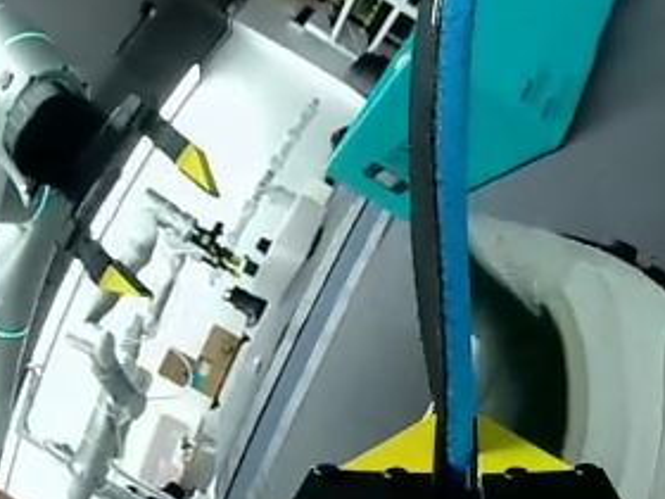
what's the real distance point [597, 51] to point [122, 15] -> 491.0 centimeters.
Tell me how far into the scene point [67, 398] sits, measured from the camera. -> 435.3 centimeters.
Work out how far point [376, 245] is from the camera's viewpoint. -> 82.4 centimeters.
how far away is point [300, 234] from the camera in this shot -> 202.5 centimeters.
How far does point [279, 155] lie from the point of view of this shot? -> 410.3 centimeters.
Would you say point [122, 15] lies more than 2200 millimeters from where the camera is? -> Yes.
